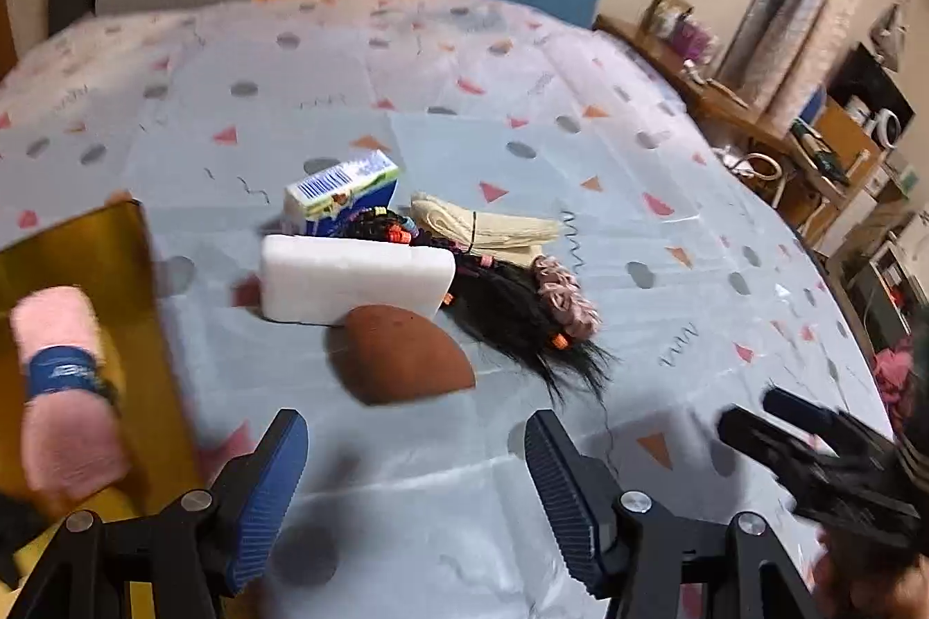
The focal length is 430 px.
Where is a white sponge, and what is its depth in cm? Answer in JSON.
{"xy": [312, 279], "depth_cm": 20.1}
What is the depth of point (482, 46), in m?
0.52
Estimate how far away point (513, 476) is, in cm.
21.2
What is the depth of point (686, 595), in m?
0.17
